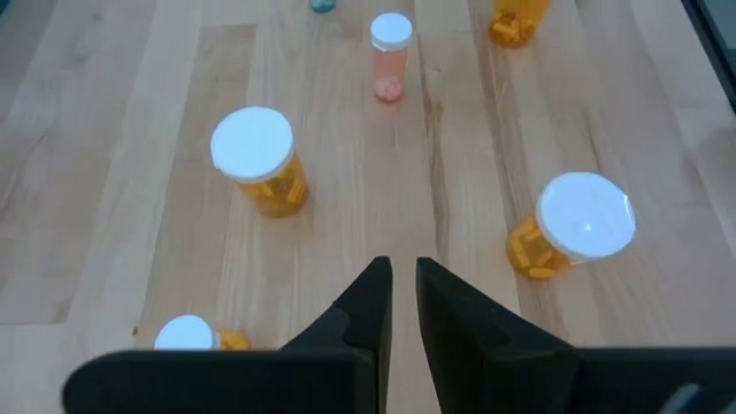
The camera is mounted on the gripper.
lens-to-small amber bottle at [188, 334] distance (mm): 166
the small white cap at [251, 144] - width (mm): 45
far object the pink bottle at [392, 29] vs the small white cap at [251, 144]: pink bottle
